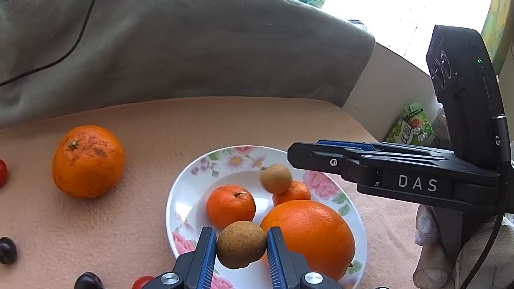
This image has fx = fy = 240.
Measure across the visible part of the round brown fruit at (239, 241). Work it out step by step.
True size ≈ 2.2 cm
Edges: (230, 224), (250, 262)
Size in the image = √((250 − 230)² + (262 − 224)²) = 43 px
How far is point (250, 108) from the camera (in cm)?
35.5
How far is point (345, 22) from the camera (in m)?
0.334
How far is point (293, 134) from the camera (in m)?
0.342
